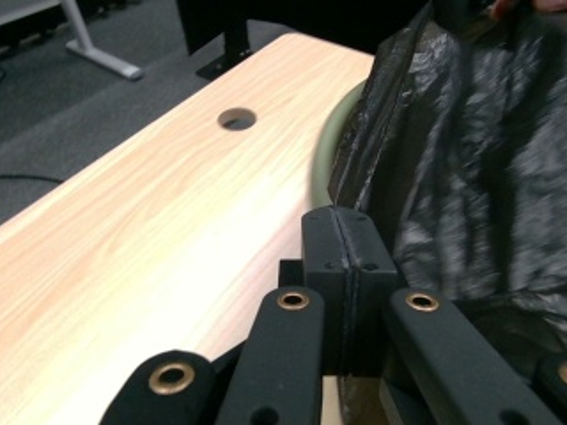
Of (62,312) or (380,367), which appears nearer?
(380,367)

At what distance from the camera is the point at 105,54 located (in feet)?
5.886

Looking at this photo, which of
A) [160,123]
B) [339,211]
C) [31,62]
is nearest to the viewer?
[339,211]

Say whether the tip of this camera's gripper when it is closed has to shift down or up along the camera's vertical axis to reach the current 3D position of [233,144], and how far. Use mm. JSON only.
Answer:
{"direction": "up", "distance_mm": 88}

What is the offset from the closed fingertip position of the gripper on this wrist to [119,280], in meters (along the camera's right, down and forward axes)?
(-0.159, 0.054, 0.231)

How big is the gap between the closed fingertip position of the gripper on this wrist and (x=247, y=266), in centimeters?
24.8

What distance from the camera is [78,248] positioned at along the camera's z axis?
0.366 meters

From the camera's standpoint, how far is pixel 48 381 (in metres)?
0.290

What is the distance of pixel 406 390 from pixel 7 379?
1.081 ft

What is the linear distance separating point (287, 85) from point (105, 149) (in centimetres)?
110.9

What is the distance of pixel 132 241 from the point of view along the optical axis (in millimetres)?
370

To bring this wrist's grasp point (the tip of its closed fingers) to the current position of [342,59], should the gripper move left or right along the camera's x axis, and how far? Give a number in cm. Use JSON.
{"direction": "right", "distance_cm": 7.8}

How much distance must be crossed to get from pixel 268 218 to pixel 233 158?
3.93 inches

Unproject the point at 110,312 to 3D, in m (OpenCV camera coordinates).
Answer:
(-0.144, 0.084, 0.324)

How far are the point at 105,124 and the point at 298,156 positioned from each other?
4.348 feet

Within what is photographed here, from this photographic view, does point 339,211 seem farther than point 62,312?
No

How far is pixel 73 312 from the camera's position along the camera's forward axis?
32.4 centimetres

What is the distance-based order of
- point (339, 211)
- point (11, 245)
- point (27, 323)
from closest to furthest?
point (339, 211)
point (27, 323)
point (11, 245)

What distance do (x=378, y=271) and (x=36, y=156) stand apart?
1626 mm

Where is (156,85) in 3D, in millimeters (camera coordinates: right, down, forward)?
(-555, -558, 1704)

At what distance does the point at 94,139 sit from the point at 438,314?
5.307ft

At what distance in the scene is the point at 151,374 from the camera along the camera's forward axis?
5.8 centimetres

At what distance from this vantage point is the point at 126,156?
44.7cm

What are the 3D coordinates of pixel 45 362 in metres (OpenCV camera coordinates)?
(-0.182, 0.115, 0.298)

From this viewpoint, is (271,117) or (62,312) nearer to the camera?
(62,312)

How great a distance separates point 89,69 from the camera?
1794mm

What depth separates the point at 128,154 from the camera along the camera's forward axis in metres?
0.450
